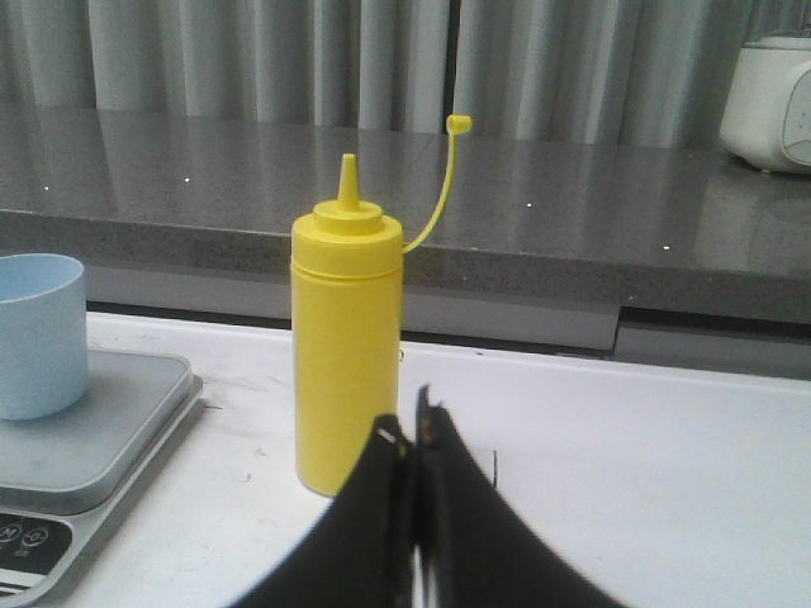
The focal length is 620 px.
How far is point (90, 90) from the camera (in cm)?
121.5
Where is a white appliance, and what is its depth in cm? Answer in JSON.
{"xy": [769, 86], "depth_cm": 83.4}
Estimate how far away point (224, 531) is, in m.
0.36
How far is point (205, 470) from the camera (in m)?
0.40
